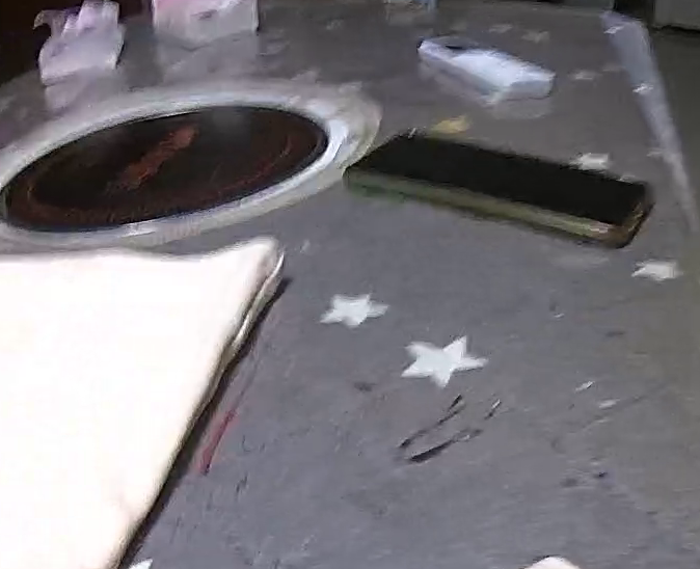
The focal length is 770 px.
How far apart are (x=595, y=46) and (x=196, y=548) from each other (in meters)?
0.717

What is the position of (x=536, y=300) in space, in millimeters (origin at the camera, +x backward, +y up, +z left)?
(-335, -6, -82)

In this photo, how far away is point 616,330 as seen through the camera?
31.2 centimetres

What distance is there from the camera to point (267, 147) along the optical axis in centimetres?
53.5

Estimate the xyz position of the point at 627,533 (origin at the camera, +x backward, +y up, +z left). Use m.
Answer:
(-0.217, -0.075, -0.085)

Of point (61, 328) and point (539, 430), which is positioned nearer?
point (539, 430)

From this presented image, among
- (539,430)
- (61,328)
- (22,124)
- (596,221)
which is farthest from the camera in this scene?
(22,124)

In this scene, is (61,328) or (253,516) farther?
(61,328)

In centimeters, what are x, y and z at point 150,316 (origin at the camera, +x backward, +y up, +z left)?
(-32.8, -1.1, 8.7)

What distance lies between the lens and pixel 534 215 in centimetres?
39.4

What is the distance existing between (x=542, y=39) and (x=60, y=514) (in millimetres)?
717

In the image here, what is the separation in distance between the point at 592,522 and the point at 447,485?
4.9 cm

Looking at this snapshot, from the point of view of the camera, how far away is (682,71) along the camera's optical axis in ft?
10.790

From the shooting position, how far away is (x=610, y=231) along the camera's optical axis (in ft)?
1.235

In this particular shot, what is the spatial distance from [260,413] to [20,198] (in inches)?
12.72

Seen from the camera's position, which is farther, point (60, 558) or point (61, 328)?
point (61, 328)

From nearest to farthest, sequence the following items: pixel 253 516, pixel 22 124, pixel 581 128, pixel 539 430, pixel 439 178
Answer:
pixel 253 516 < pixel 539 430 < pixel 439 178 < pixel 581 128 < pixel 22 124

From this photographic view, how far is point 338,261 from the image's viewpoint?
37.5 centimetres

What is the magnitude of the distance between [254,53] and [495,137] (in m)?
0.360

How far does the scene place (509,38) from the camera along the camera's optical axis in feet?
2.596

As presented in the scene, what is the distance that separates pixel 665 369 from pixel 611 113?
335 mm

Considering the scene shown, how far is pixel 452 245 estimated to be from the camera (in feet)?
1.260

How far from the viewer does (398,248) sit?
38.3cm
